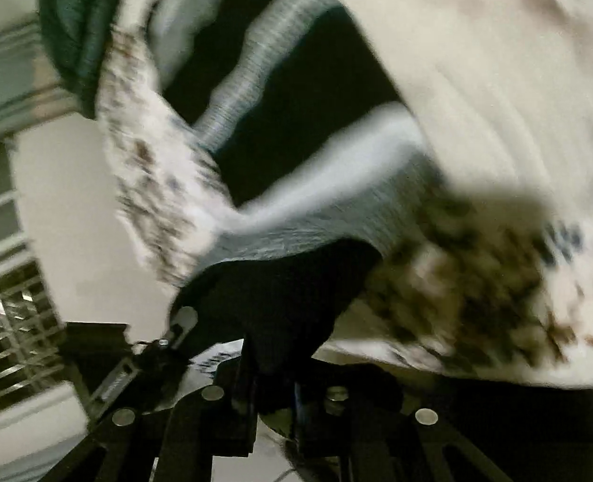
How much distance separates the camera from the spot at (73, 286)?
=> The estimated depth of the spot at (73, 286) from the camera is 120.6 centimetres.
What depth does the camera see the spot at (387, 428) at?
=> In camera coordinates, the spot at (387, 428) has a depth of 6.0 centimetres.
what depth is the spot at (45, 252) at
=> Looking through the camera, the spot at (45, 252) is about 117.2 centimetres away.
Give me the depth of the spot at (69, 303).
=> The estimated depth of the spot at (69, 303) from the camera is 119.1 centimetres.
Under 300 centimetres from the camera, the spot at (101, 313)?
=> yes
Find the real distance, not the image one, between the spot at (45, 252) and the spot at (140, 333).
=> Taking depth into account, the spot at (45, 252) and the spot at (140, 333) are 74.4 centimetres apart.
